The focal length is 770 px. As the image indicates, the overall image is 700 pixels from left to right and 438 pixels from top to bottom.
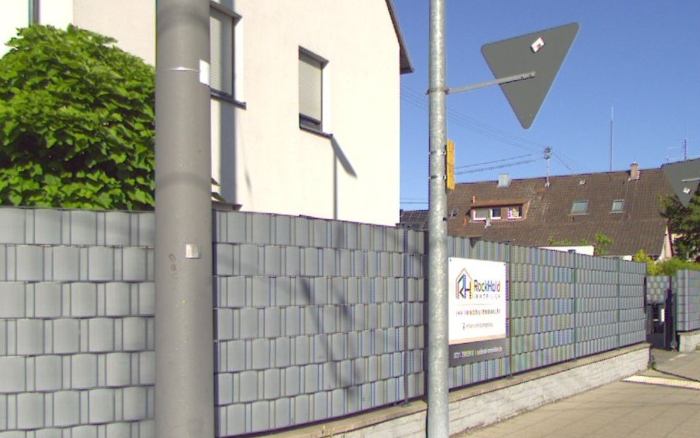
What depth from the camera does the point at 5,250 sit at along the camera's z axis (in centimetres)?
410

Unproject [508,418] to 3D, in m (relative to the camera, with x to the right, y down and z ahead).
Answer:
(1.66, 2.02, 8.10)

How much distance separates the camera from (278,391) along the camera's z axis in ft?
16.6

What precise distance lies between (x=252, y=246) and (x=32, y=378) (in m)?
1.59

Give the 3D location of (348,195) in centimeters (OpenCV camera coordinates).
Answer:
(-5, -43, 1546)

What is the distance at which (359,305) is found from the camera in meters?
5.84

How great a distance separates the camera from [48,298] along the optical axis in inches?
164

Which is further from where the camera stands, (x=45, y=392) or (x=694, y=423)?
(x=694, y=423)

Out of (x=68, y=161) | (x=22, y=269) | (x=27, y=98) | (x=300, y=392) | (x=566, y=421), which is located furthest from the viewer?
(x=566, y=421)

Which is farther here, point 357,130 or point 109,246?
point 357,130

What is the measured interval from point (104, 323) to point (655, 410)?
22.8ft

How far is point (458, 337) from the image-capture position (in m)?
7.32

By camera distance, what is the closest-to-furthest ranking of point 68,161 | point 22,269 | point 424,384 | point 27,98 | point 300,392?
point 22,269, point 300,392, point 27,98, point 68,161, point 424,384

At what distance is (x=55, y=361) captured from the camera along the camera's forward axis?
4.18m

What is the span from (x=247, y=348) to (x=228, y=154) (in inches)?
289

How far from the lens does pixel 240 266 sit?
4911 millimetres

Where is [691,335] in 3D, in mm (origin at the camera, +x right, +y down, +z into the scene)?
(8000, 2684, 18698)

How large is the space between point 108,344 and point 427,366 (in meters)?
3.24

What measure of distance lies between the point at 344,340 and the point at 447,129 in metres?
2.07

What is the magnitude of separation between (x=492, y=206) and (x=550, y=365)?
55162 mm

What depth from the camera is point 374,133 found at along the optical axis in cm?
1662

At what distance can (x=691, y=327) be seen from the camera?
18.8 metres

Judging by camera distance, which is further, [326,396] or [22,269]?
[326,396]
